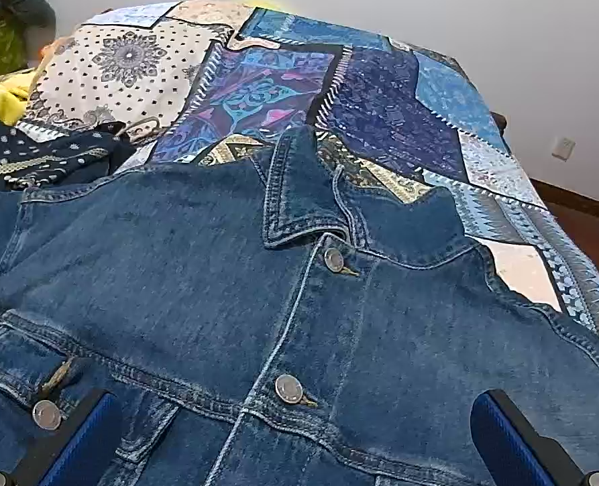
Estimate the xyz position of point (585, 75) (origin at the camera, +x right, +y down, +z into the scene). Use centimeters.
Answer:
(108.2, -66.5, 120.3)

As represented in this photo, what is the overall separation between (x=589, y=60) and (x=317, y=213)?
1.540 metres

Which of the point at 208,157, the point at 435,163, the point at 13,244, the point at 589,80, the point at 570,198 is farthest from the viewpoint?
the point at 570,198

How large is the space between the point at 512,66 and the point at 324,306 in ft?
4.728

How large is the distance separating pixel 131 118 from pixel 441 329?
1.531 feet

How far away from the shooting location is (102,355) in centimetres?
19.5

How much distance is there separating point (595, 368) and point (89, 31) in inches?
29.04

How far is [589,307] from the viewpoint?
0.301 m

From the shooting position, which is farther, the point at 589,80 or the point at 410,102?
the point at 589,80

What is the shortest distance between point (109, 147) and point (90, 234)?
221 mm

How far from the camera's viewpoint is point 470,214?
43.0cm

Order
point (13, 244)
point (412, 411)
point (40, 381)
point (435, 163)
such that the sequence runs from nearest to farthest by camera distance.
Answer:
point (40, 381) → point (412, 411) → point (13, 244) → point (435, 163)

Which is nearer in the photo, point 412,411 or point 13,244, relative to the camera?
point 412,411

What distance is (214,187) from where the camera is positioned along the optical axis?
0.295 metres

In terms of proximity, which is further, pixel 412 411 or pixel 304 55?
pixel 304 55

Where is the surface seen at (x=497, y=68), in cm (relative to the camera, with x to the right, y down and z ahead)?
(71.2, -64.5, 128.4)

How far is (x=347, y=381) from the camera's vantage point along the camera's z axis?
0.211 m

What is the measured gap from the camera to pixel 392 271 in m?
0.283

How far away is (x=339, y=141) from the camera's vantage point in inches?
17.55

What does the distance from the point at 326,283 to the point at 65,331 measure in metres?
0.162

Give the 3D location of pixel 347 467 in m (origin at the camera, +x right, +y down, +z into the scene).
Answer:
(0.024, 0.106, 0.175)

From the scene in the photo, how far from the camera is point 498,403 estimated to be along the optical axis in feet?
0.305

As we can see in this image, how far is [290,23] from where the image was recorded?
70.5 centimetres
